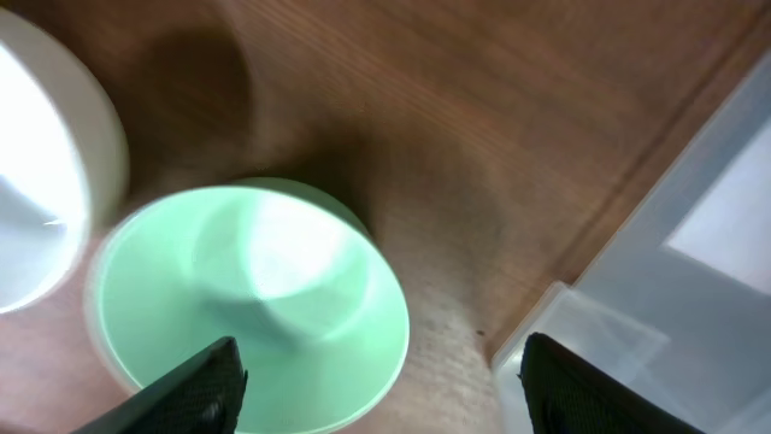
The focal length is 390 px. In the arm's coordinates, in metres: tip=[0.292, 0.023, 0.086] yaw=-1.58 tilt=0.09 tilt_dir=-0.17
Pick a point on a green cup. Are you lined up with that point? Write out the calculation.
Green cup: at (234, 261)
Going straight down, the gripper lands at: (381, 252)
Offset right in the image ≈ -0.072 m
Offset up in the image ≈ -0.023 m
Image right, in the arm's axes = (cos(yaw), sin(yaw)) = (cos(-1.58), sin(-1.58)) = (-0.009, -1.000)
Image up, in the arm's axes = (-sin(yaw), cos(yaw)) = (1.000, -0.009)
Move = offset right × image right + offset up × image up = -0.072 × (-0.009, -1.000) + (-0.023) × (1.000, -0.009) = (-0.022, 0.072) m
Target = tip + move = (0.292, 0.023) + (-0.022, 0.072) = (0.270, 0.095) m
Distance to move = √((-0.022)² + 0.072²) = 0.075 m
Lined up (within 0.02 m)? 0.075 ≥ 0.02, so no
